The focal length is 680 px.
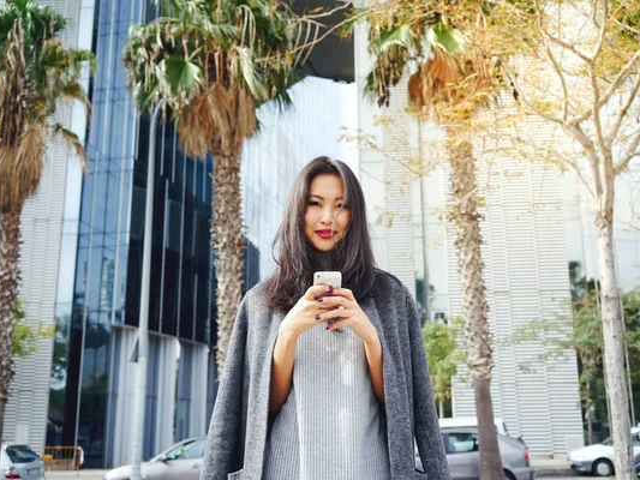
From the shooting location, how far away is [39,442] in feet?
75.5

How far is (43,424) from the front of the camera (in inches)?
913

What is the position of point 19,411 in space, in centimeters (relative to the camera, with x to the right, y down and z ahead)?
(-1022, 583, 2329)

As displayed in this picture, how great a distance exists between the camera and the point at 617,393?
8.29 meters

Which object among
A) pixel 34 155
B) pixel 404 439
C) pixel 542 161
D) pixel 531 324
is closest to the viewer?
pixel 404 439

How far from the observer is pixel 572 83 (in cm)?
1021

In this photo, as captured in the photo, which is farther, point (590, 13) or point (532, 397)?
point (532, 397)

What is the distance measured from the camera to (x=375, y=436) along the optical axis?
5.53 feet

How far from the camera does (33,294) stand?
24.1m

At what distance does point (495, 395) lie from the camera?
74.8ft

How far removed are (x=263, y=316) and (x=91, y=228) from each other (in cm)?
2493

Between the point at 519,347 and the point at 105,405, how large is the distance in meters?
14.7

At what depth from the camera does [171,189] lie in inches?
1149

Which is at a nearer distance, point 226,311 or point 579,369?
point 226,311

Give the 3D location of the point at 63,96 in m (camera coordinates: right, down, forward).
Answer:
(-5.59, -3.12, 14.86)

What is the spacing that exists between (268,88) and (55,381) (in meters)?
14.9

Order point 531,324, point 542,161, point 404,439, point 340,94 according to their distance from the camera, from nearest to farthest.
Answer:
point 404,439, point 542,161, point 531,324, point 340,94

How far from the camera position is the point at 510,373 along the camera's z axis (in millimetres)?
22849

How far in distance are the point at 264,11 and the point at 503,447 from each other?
9514 millimetres

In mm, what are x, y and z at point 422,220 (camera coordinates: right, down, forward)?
(3583, -695, 23851)

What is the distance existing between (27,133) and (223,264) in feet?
17.6

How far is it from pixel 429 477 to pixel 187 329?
29.0 m
